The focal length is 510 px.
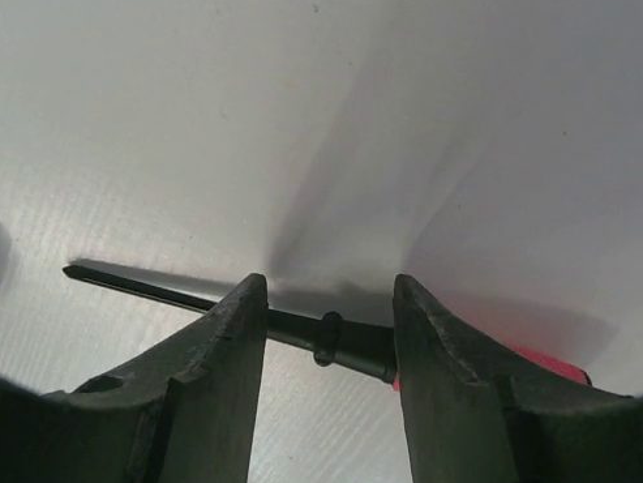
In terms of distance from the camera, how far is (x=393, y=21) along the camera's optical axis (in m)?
0.126

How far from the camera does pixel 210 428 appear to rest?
0.076 metres

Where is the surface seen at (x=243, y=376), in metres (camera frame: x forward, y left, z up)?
(0.106, 0.016, -0.028)

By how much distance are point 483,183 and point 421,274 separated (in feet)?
0.107

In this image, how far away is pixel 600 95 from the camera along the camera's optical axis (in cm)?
12.8

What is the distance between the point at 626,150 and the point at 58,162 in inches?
6.30

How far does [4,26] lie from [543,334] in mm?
178

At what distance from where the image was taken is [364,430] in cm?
17.7

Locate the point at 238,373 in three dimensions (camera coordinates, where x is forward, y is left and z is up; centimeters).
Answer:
(9.9, 1.6, -2.5)

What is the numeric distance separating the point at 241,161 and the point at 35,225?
70 millimetres

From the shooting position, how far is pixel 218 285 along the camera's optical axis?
161 mm

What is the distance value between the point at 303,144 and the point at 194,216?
0.040 metres

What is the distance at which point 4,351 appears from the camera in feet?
0.590

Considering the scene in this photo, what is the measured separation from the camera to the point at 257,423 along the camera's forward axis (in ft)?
0.593

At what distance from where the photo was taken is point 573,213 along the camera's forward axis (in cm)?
14.0

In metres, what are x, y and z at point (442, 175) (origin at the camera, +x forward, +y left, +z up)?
(0.140, -0.034, 0.018)

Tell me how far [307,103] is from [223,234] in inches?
1.83

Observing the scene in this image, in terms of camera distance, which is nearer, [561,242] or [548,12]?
[548,12]

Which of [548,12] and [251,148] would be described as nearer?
[548,12]

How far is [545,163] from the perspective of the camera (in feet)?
0.446
